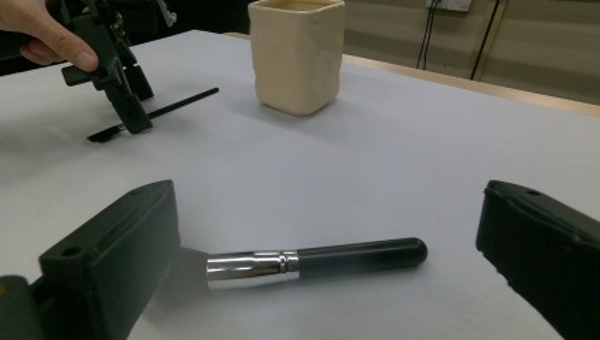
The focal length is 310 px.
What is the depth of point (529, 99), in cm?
42.6
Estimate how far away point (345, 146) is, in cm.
29.7
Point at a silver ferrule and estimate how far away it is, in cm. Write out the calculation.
Pixel: (255, 268)
Edge pixels: (206, 272), (298, 265)
Size in the image = sqrt((298 - 206)**2 + (272 - 265)**2) = 92 px
True size ~ 5.1 cm
Distance = focal length * true size / size in the image = 310 * 5.1 / 92 = 17.2 cm
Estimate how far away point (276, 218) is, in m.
0.222
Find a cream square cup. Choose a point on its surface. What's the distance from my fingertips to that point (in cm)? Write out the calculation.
Where the fingertips would meet: pixel (323, 187), depth ~ 11.2 cm
Cream square cup: pixel (296, 26), depth ~ 28.0 cm
Forward = object depth - fingertip depth = 28.0 - 11.2 = 16.8 cm
Right of the fingertips ~ -1.2 cm
Down from the fingertips ~ -13.7 cm
Distance = sqrt(forward**2 + right**2 + down**2) = sqrt(16.8**2 + (-1.2)**2 + (-13.7)**2) = 21.7 cm
